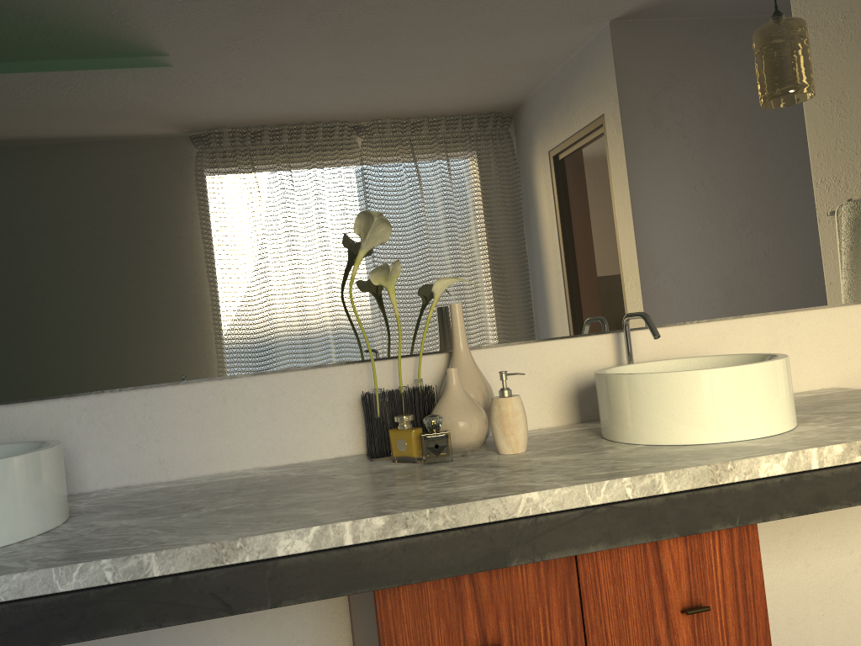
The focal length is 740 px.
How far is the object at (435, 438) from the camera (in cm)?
141.4
